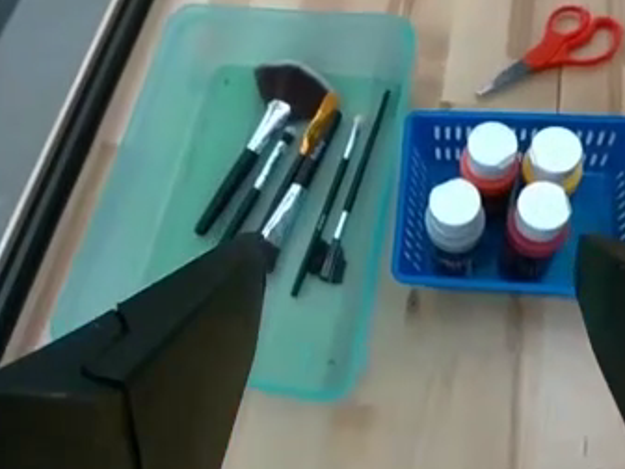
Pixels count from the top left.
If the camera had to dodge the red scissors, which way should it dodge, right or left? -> left
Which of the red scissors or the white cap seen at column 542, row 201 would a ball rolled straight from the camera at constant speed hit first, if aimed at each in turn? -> the white cap
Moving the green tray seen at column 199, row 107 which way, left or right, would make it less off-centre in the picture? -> right
